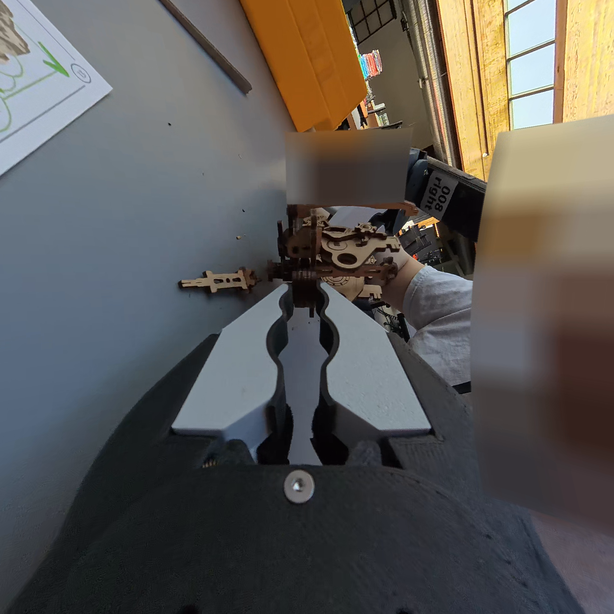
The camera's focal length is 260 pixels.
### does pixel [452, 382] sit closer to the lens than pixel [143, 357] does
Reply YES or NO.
NO.

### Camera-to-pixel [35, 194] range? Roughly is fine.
Pixel [35, 194] sits 8 cm from the camera.

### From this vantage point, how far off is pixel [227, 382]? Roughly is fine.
The estimated depth of pixel [227, 382] from the camera is 8 cm.

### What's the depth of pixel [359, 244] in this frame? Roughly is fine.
Along the camera's viewing axis, pixel [359, 244] is 15 cm out.

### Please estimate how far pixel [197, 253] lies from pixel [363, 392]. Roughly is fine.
Taking depth into account, pixel [197, 253] and pixel [363, 392] are 11 cm apart.

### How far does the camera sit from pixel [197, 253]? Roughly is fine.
The distance from the camera to pixel [197, 253] comes out to 13 cm.

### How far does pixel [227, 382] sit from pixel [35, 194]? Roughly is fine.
The estimated distance from pixel [227, 382] to pixel [35, 194] is 8 cm.

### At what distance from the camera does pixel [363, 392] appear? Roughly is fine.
The range from the camera to pixel [363, 392] is 7 cm.

